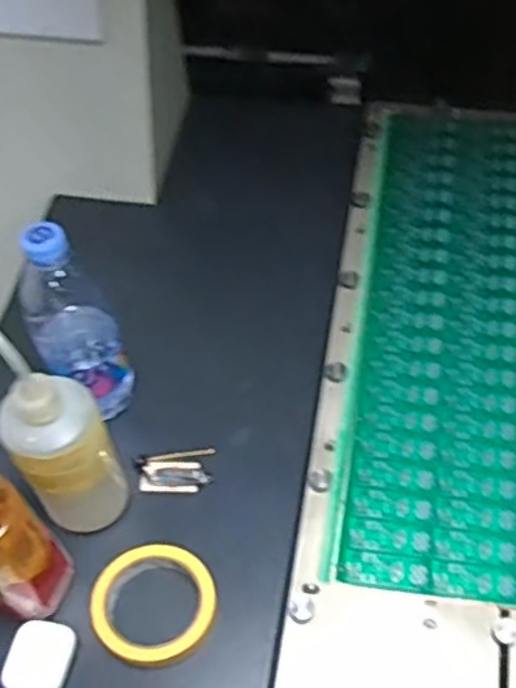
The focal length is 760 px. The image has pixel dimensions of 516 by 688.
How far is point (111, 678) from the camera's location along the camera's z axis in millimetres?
560

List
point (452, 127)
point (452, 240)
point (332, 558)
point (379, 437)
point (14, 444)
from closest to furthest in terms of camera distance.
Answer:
point (14, 444)
point (332, 558)
point (379, 437)
point (452, 240)
point (452, 127)

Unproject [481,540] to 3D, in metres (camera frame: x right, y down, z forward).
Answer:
(0.189, 0.165, 0.617)

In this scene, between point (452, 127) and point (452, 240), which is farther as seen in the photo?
point (452, 127)

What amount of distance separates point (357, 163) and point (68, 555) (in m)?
0.559

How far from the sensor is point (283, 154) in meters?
0.968

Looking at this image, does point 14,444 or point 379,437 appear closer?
point 14,444

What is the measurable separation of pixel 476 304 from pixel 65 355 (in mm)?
407

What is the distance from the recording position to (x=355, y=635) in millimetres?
575

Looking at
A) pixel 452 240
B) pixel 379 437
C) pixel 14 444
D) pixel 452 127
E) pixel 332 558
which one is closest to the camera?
pixel 14 444

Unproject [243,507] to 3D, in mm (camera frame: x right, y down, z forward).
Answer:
(-14, 147, 670)

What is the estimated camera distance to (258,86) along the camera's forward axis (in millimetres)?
1083

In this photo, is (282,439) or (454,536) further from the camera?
(282,439)

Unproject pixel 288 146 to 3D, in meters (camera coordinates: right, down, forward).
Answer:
(0.039, -0.229, 0.976)

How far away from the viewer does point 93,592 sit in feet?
1.956

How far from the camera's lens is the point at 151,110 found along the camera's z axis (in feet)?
2.915

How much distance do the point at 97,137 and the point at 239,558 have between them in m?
0.514

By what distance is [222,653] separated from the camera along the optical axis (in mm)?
586

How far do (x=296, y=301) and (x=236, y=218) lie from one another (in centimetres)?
15.4

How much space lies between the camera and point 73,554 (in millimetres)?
633

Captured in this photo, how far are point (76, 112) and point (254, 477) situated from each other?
0.467 meters

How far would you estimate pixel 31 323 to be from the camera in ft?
2.145

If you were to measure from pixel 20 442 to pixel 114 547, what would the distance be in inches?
5.50
